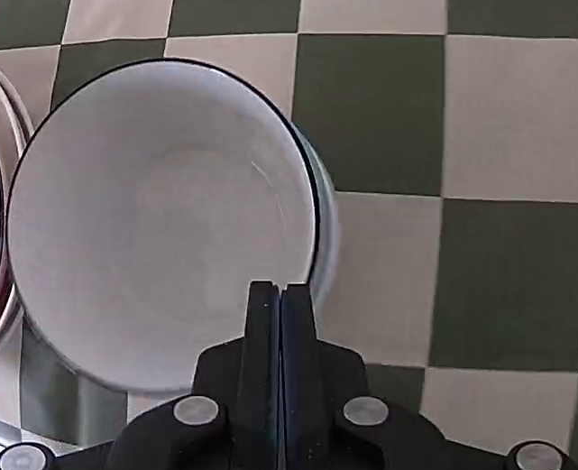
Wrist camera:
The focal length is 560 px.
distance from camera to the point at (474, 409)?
around 24.1 cm
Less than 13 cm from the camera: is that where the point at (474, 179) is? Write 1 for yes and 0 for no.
0
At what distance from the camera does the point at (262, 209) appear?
around 20.5 cm
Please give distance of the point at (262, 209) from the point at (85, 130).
around 7.1 cm
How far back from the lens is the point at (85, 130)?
around 19.1 cm
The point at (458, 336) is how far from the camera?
around 24.4 cm
